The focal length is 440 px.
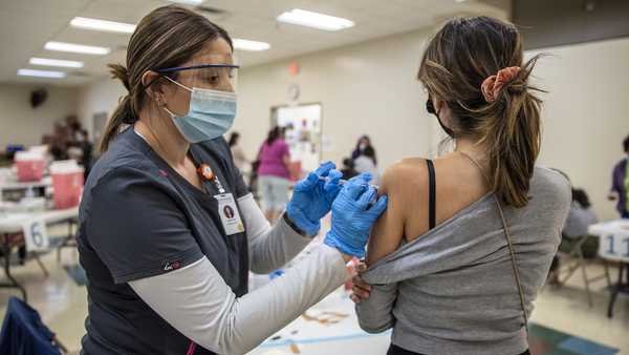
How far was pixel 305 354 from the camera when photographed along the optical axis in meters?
1.47

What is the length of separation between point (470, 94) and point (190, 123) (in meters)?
0.61

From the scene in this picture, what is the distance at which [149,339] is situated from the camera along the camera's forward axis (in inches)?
34.0

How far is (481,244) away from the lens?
79cm

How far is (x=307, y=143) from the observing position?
823 centimetres

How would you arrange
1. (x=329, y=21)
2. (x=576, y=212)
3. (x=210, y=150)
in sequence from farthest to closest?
1. (x=329, y=21)
2. (x=576, y=212)
3. (x=210, y=150)

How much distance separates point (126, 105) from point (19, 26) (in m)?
6.54

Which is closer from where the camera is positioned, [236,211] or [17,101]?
[236,211]

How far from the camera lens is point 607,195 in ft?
15.9

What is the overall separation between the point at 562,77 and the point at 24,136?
48.2 feet

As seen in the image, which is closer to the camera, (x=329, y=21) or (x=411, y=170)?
(x=411, y=170)

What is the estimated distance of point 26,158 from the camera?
15.5 feet

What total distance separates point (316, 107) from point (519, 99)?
24.2 feet

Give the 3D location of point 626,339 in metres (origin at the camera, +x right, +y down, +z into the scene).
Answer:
(2.12, 1.10, 2.96)

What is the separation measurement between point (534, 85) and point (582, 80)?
4883 millimetres

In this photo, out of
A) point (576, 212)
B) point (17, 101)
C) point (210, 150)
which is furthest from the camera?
point (17, 101)

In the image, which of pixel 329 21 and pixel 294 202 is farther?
pixel 329 21

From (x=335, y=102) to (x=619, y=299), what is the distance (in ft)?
16.5

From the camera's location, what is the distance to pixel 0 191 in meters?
4.68

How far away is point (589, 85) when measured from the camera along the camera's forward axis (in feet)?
16.0

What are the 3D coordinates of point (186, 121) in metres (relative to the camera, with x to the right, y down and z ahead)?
(-0.30, -0.13, 1.01)

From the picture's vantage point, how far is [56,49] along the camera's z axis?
7824mm

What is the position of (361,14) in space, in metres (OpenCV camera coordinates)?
(0.59, -2.06, 5.52)
